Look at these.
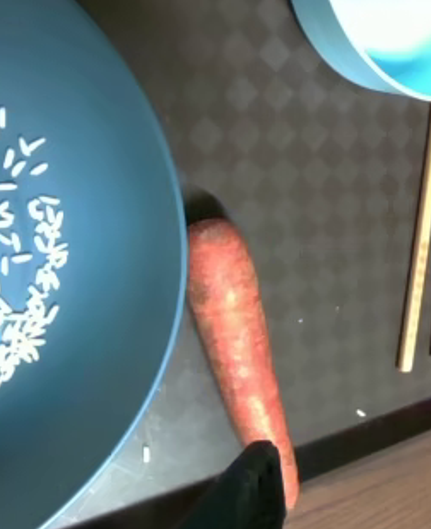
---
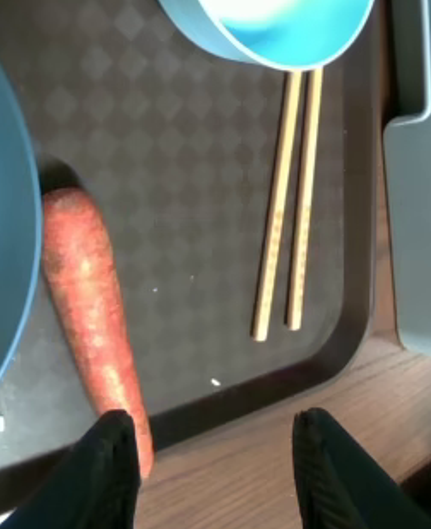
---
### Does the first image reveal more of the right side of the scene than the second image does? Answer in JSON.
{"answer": "no"}

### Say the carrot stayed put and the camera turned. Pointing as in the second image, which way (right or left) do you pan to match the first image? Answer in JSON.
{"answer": "left"}

